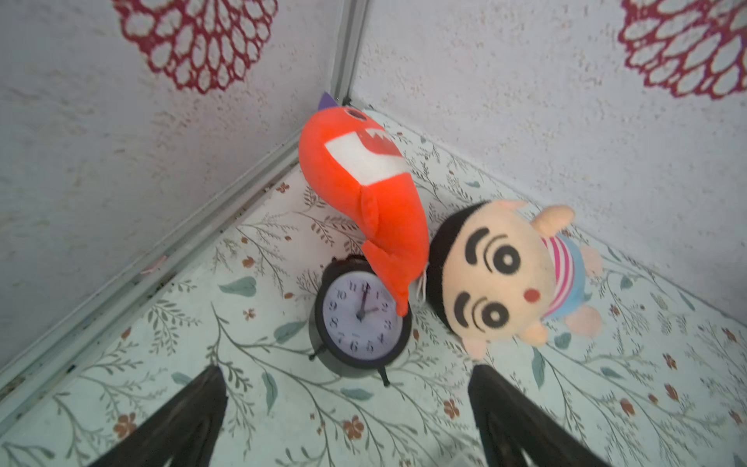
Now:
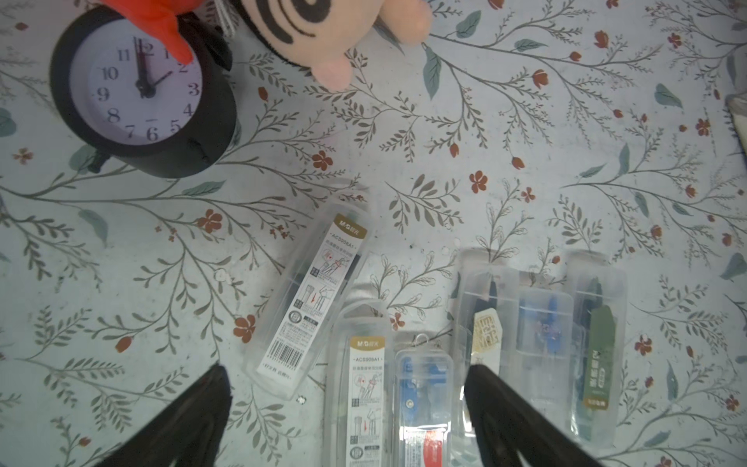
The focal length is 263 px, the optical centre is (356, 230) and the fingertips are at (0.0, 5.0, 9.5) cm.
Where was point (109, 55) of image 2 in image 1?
[345, 283]
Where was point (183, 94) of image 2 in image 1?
[380, 325]
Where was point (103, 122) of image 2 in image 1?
[331, 326]
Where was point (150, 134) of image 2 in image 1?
[353, 346]
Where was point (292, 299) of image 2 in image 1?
out of view
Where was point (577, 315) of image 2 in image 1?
out of view
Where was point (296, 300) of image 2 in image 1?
out of view
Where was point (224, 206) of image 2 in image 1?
[368, 418]
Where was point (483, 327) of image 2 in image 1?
out of view
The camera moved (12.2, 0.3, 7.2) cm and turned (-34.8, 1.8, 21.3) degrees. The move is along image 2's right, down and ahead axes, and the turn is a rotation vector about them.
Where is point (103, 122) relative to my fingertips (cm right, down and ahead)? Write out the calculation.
In image 1: (331, 326)
Lens distortion: small
Without the rotation = (331, 326) rotated by (34.8, -1.8, -21.3) degrees = (329, 169)
Disparity in x = 329 - 103 = 226 px
Pixels from centre = 329 - 356 = -27 px
Depth = (focal length × move right - pixels from centre × move ahead) / disparity = (263 × 12.2 - (-27) × 7.2) / 226 = (3208.6 - (-194.4)) / 226 = 3403 / 226 = 15.1 cm
Right of the camera ≈ -14.6 cm
Down from the camera ≈ -5.8 cm
From the fingertips = (right, down, depth) - fingertips = (-14.6, -5.8, 15.1) - (0.0, 5.0, 9.5) = (-14.6, -10.8, 5.6) cm
Between the fingers? no
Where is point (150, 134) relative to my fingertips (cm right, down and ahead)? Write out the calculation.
In image 1: (353, 346)
Lens distortion: small
Without the rotation = (353, 346) rotated by (34.8, -1.8, -21.3) degrees = (356, 178)
Disparity in x = 356 - 150 = 206 px
Pixels from centre = 356 - 356 = 0 px
Depth = (focal length × move right - pixels from centre × move ahead) / disparity = (263 × 12.2 - 0 × 7.2) / 206 = (3208.6 - 0) / 206 = 3208.6 / 206 = 15.6 cm
Right of the camera ≈ -12.2 cm
Down from the camera ≈ -5.3 cm
From the fingertips = (right, down, depth) - fingertips = (-12.2, -5.3, 15.6) - (0.0, 5.0, 9.5) = (-12.2, -10.3, 6.1) cm
Between the fingers? no
